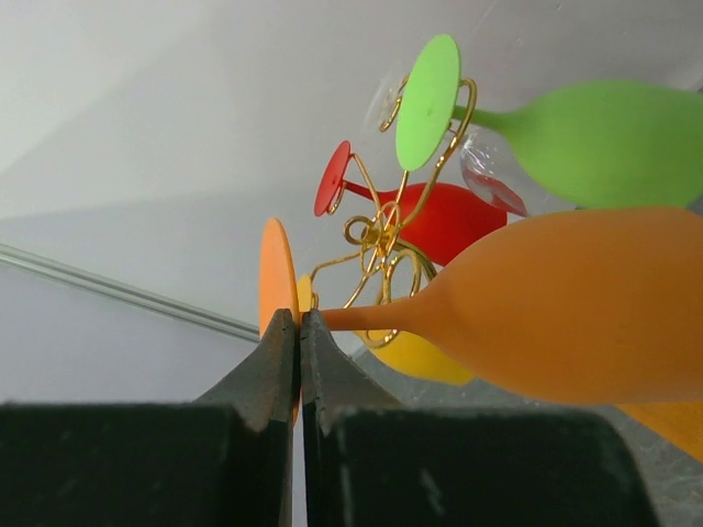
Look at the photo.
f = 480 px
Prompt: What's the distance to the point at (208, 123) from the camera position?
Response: About 646 millimeters.

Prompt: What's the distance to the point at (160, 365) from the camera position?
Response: About 944 millimeters.

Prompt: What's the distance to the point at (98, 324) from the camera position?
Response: About 921 millimeters.

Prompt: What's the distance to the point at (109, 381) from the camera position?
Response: About 878 millimeters.

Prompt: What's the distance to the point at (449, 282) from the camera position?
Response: About 159 millimeters.

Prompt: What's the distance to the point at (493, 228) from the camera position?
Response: About 457 millimeters.

